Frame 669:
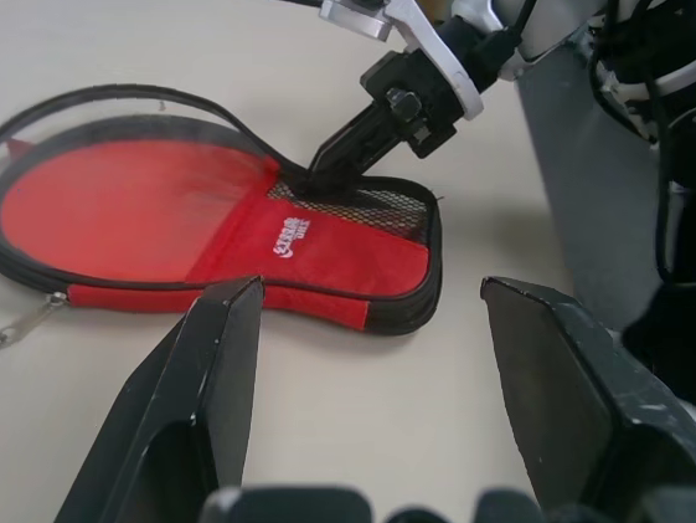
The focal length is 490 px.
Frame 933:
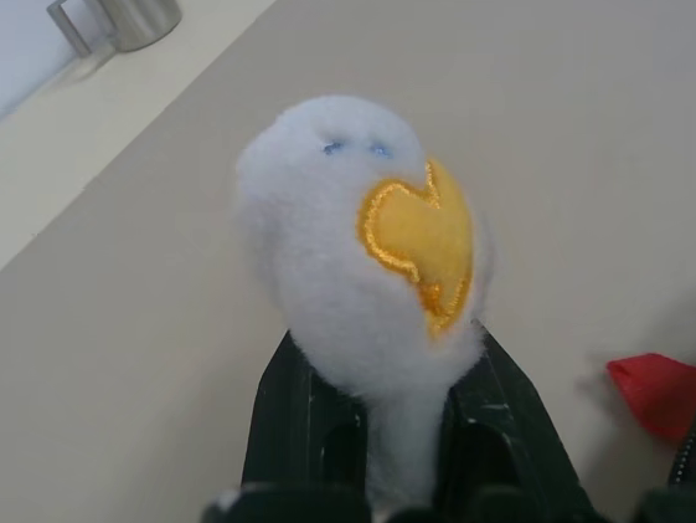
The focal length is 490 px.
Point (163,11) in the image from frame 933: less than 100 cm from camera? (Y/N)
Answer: Y
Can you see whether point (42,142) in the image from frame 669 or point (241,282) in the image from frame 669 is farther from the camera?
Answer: point (42,142) in the image from frame 669
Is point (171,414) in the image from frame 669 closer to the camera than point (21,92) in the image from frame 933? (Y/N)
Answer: Y
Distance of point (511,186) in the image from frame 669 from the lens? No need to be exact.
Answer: about 39 cm
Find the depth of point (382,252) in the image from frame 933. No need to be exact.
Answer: about 6 cm
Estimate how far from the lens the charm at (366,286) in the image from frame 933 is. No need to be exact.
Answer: about 6 cm
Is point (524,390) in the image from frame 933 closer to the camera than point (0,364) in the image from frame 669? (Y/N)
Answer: Y
